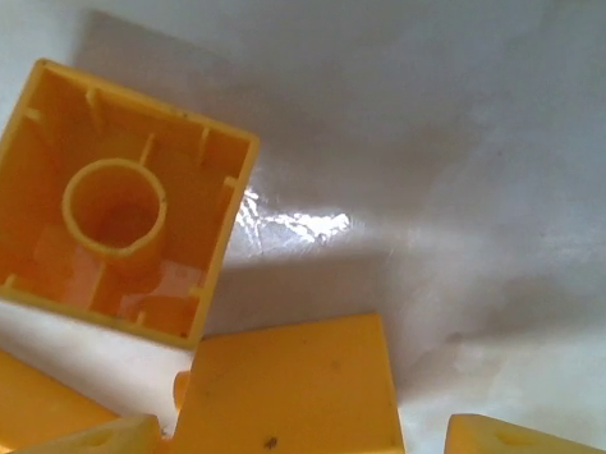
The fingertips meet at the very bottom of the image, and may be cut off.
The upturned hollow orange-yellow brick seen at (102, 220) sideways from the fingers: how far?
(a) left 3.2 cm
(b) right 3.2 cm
(a)
